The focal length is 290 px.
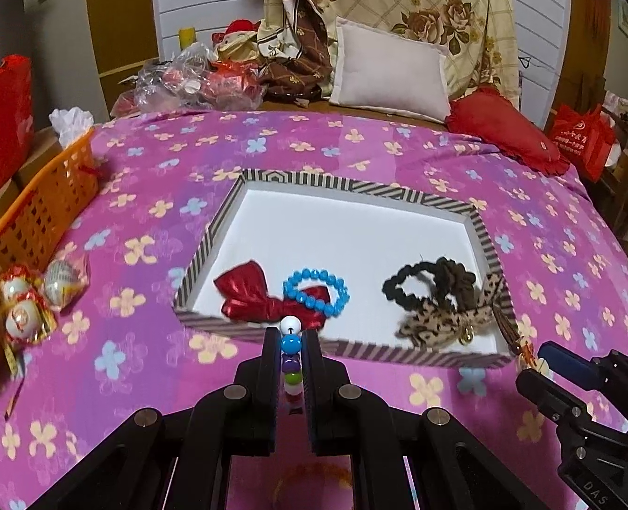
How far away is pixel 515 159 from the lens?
2.014 feet

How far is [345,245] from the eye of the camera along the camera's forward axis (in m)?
0.333

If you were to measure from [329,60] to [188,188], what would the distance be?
71.8 cm

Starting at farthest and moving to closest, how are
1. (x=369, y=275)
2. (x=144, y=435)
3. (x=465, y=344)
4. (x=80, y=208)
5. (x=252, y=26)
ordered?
(x=252, y=26) > (x=80, y=208) > (x=369, y=275) > (x=465, y=344) > (x=144, y=435)

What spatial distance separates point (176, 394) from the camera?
0.203 metres

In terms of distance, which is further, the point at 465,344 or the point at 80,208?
the point at 80,208

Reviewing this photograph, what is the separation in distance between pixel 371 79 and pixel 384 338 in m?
0.824

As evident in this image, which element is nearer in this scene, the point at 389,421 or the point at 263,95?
the point at 389,421

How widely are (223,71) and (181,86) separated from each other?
0.452 feet

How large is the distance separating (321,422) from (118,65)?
1416mm

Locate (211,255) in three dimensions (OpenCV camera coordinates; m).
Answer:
(-0.109, 0.000, 0.294)

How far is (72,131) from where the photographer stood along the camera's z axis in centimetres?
29.7

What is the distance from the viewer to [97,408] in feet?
0.584

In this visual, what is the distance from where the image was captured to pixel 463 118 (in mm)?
735

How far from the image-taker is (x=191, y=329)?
9.78 inches

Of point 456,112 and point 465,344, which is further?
point 456,112

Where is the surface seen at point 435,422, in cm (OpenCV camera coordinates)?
(3.4, 4.5, 6.4)

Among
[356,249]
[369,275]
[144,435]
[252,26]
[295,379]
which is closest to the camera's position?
[144,435]

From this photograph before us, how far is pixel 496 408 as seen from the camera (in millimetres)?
207

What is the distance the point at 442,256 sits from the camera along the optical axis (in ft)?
1.100

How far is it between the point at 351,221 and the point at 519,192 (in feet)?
1.402

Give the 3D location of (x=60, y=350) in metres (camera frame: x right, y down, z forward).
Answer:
(-0.270, 0.100, 0.207)

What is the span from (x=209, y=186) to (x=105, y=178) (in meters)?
0.233
